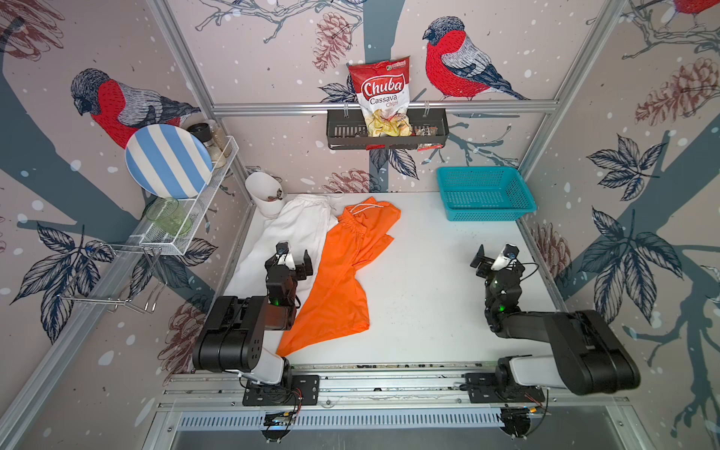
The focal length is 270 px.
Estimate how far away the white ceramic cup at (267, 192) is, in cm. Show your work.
Edges: (255, 171), (279, 214)
Real size ≈ 19.7 cm
Size in the image = √((279 − 255)² + (214 − 171)²) = 49 px
Distance = focal length × real size / size in the image = 270 × 19.7 / 49 = 108.6 cm
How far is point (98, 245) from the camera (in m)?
0.586
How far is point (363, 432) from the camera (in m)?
0.693
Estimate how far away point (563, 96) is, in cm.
90.7
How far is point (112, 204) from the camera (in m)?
0.626
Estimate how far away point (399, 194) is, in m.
1.267
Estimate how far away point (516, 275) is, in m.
0.691
